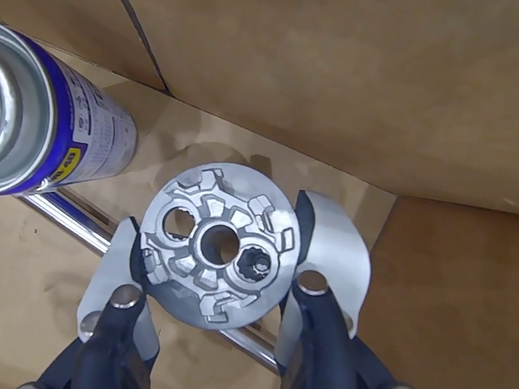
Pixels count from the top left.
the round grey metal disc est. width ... 5 cm
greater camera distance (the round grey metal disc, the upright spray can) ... the round grey metal disc
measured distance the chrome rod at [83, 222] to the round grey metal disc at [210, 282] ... 10 cm
